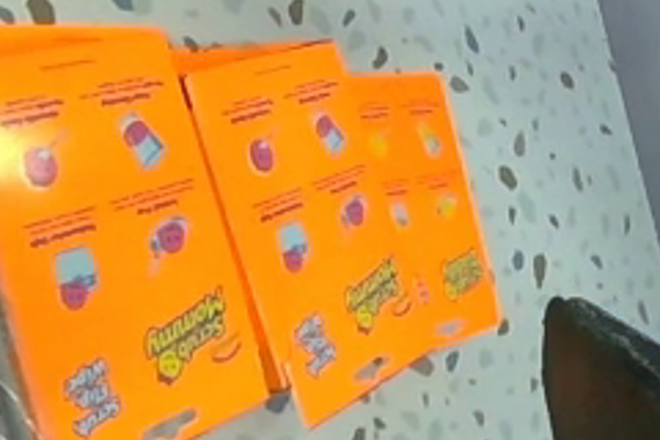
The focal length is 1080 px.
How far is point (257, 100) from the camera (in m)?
0.456
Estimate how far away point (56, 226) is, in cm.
37.0
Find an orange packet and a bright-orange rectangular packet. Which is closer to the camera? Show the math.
Orange packet: at (119, 284), depth: about 38.5 cm
Bright-orange rectangular packet: at (408, 119), depth: about 60.3 cm
Comparison: 38.5 < 60.3
Answer: orange packet
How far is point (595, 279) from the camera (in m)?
0.794
